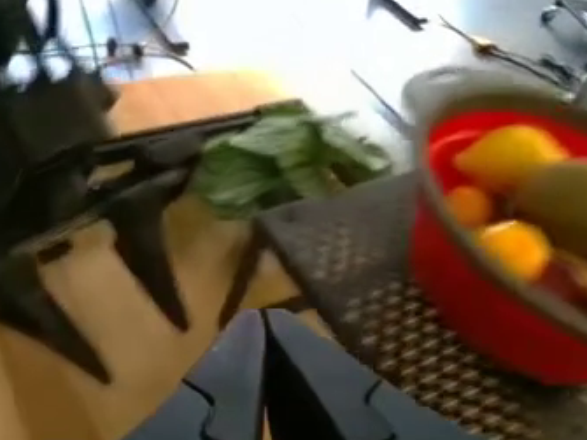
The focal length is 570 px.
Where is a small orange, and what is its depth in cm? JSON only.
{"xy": [514, 241], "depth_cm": 28.0}
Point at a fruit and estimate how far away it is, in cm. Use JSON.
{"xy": [514, 149], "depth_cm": 34.1}
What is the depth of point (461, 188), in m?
0.36
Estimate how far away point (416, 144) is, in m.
0.30
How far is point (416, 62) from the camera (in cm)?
259.9
